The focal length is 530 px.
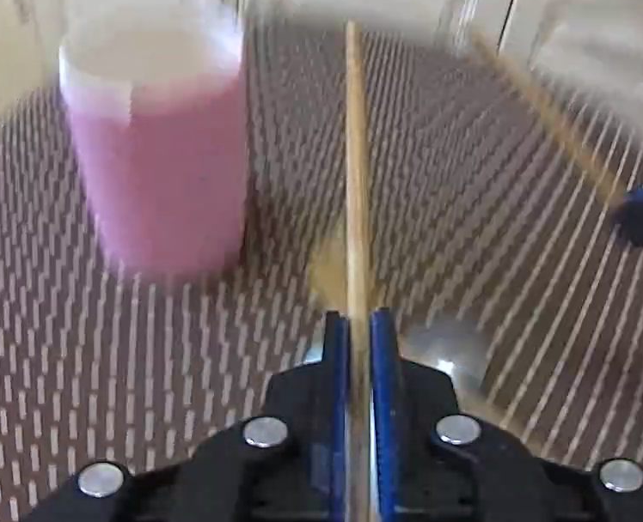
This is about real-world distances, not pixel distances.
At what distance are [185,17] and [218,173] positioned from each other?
0.237 feet

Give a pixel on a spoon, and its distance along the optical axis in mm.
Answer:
(448,350), 230 mm

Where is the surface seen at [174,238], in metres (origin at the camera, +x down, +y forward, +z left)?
(-0.009, 0.217, 0.062)

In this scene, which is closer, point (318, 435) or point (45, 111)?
point (318, 435)

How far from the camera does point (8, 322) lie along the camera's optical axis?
8.43 inches

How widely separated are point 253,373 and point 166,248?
6.5 centimetres

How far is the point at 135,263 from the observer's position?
0.24 metres

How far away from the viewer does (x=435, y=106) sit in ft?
1.16

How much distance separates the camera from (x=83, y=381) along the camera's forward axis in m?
0.20

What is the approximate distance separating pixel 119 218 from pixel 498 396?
18.0cm

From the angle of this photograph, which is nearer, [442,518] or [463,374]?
[442,518]

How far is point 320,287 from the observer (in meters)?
0.25

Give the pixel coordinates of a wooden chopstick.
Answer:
[355, 153]

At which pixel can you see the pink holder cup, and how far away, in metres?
(160, 153), 0.180 metres

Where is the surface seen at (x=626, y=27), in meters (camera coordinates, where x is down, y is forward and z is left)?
(-0.311, 0.586, -0.419)

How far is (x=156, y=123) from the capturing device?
0.552 ft

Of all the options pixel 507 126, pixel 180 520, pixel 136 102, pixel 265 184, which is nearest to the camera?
pixel 180 520

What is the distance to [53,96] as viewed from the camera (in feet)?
1.05

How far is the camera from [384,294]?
24.9cm

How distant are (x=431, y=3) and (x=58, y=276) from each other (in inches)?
22.98
